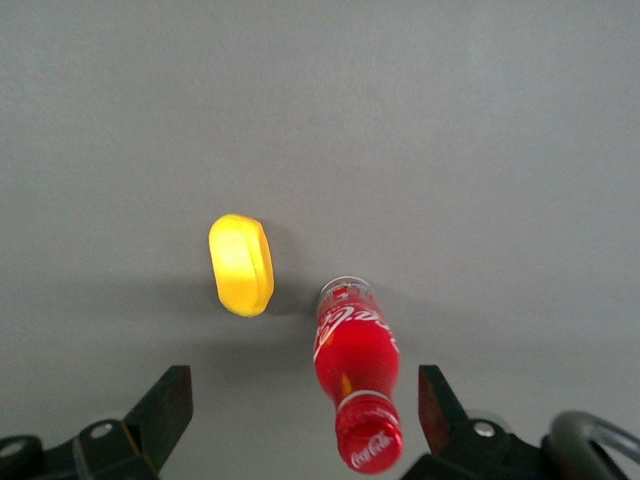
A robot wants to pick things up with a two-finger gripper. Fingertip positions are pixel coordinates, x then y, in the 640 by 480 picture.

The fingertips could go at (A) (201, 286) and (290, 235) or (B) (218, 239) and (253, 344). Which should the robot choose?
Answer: A

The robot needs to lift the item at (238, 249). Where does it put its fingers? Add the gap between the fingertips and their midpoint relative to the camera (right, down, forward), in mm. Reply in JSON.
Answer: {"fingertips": [[207, 294], [285, 231]], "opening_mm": 81, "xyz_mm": [-62, 18, 304]}

